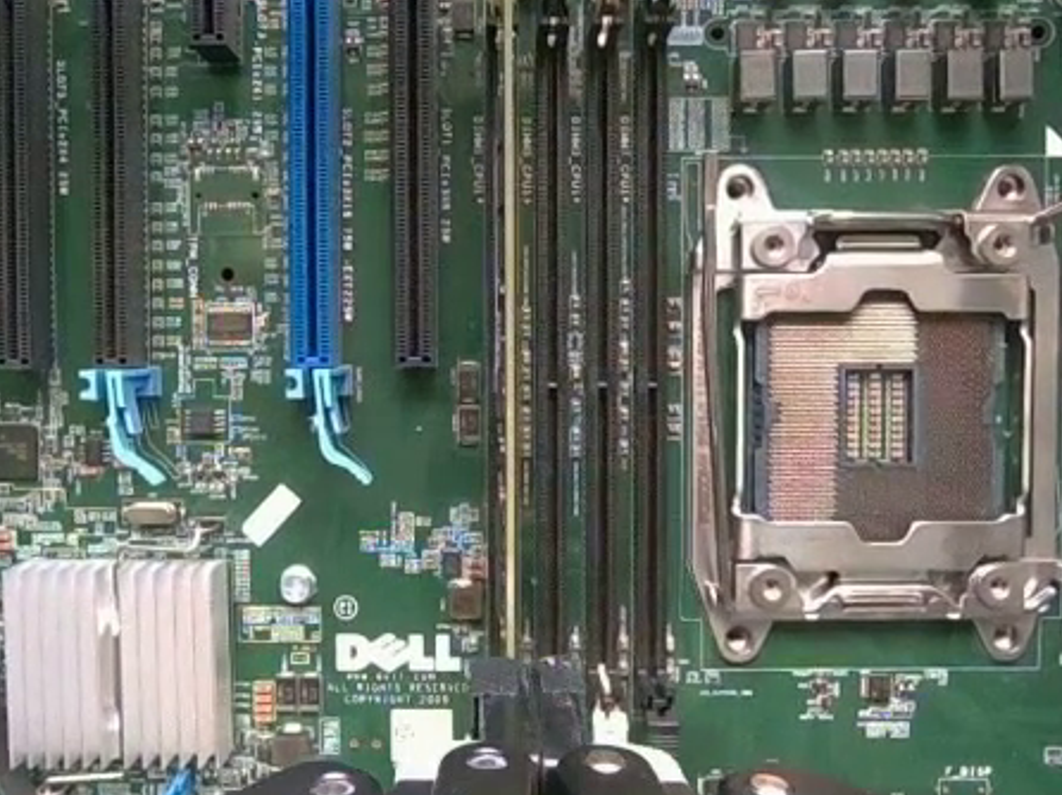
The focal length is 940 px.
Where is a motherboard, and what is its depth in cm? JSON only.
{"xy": [505, 248], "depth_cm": 18.8}
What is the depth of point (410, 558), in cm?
19.8
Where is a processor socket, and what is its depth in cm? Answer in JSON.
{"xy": [877, 367], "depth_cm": 19.2}
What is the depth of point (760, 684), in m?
0.20
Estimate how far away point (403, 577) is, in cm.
19.8
